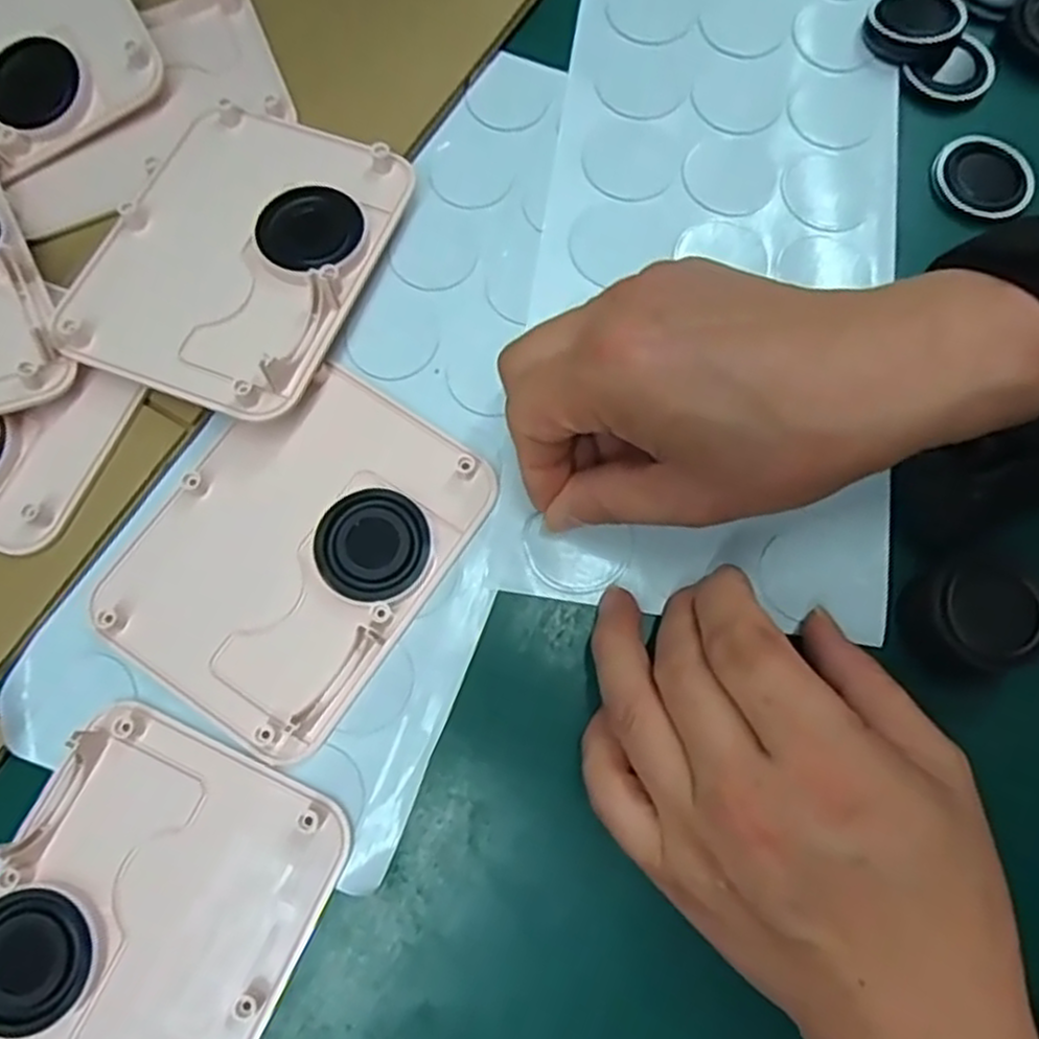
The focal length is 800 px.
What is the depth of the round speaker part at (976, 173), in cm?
33.2
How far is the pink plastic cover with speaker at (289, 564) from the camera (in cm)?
27.9
